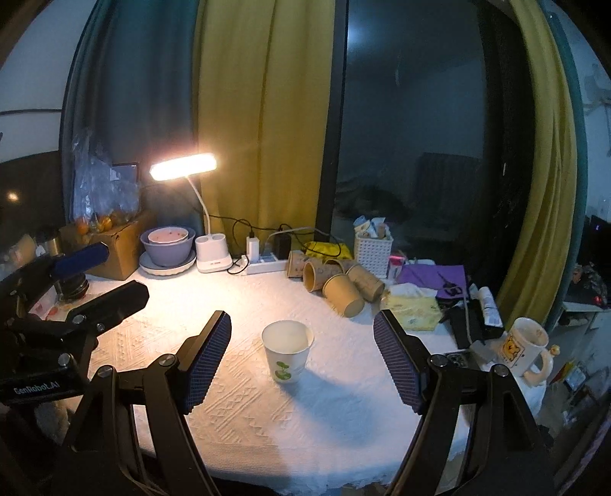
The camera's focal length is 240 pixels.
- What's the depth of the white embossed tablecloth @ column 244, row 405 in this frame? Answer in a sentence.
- The camera is 10.6 inches from the white embossed tablecloth @ column 244, row 405.
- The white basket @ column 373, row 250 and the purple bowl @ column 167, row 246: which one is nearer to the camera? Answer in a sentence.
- The purple bowl is the nearer one.
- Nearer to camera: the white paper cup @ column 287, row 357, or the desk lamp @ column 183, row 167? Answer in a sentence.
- The white paper cup is closer.
